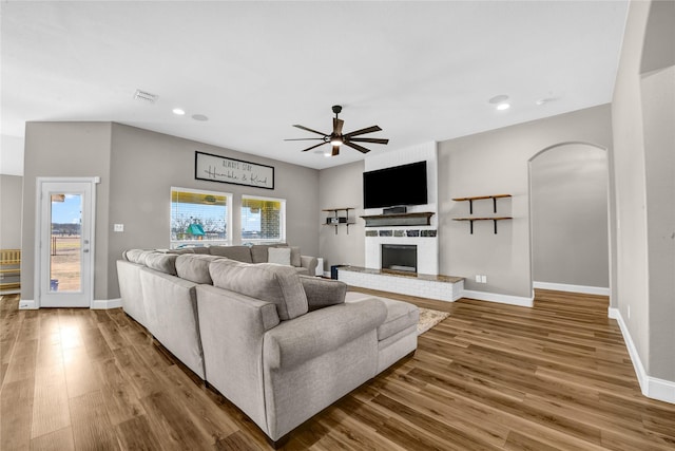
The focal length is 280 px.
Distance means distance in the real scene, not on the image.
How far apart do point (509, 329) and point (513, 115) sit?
9.93 ft

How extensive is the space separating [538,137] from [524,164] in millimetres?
419

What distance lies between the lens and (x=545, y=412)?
1807mm

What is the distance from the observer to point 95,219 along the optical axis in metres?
4.35

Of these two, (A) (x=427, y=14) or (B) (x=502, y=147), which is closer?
(A) (x=427, y=14)

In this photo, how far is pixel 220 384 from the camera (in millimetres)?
1898

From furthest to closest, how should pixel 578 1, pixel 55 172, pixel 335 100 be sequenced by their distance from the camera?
pixel 55 172 > pixel 335 100 > pixel 578 1

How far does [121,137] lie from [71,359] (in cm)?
341

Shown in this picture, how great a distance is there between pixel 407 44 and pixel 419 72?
1.71 ft

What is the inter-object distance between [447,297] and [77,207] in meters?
6.06

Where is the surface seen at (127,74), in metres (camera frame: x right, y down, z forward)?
(-2.30, -1.65, 3.06)

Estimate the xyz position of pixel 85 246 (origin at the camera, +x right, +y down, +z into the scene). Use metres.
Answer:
(-3.88, 0.33, 4.32)

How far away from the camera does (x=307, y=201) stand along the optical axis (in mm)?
7363

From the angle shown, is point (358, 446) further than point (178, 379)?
No

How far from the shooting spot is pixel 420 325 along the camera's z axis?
3.41 metres

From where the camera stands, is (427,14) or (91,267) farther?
(91,267)

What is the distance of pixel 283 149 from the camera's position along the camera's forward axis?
19.1 feet

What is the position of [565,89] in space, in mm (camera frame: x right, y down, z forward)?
(2763, -1646, 3393)

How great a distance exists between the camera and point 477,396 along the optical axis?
77.8 inches

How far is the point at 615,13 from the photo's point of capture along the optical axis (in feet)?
7.25

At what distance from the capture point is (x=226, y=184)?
5.77 meters

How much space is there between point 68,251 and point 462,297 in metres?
6.43

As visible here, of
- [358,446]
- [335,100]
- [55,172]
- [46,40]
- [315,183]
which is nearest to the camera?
[358,446]
